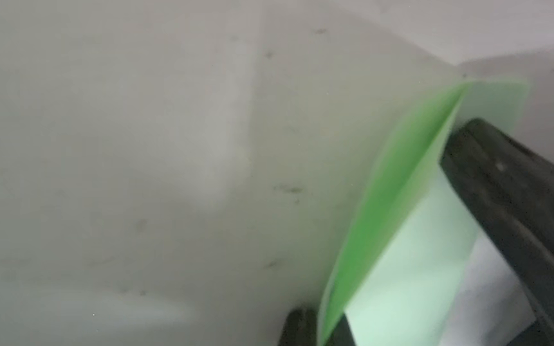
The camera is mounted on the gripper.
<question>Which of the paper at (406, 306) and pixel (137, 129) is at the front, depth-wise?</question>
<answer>Measured from the camera, the closer of the paper at (406, 306) and pixel (137, 129) is pixel (137, 129).</answer>
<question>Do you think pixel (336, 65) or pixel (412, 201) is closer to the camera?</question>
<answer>Of pixel (336, 65) and pixel (412, 201), the lower depth value goes to pixel (336, 65).</answer>
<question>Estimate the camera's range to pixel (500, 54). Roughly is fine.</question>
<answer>From the lens, pixel (500, 54) is about 8 centimeters away.</answer>
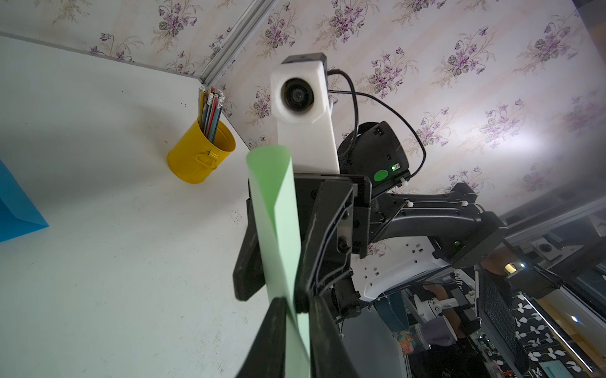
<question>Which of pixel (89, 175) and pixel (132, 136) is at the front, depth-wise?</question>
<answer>Measured from the camera, the closer of pixel (89, 175) and pixel (132, 136) is pixel (89, 175).</answer>
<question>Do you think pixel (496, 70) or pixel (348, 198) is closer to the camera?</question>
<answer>Of pixel (496, 70) and pixel (348, 198), the lower depth value goes to pixel (348, 198).</answer>
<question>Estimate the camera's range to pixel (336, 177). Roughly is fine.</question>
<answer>From the lens, pixel (336, 177) is about 16 centimeters away.</answer>
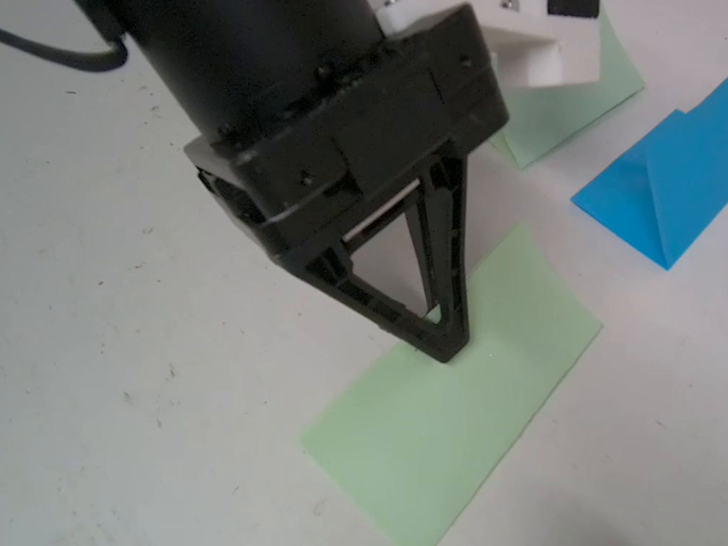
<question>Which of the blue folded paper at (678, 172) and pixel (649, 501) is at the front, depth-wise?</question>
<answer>Measured from the camera, the closer of the blue folded paper at (678, 172) and pixel (649, 501) is pixel (649, 501).</answer>
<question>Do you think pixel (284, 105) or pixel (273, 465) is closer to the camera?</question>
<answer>Of pixel (284, 105) and pixel (273, 465), the lower depth value goes to pixel (284, 105).</answer>
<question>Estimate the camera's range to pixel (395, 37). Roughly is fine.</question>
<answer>From the lens, pixel (395, 37) is about 13 centimeters away.</answer>
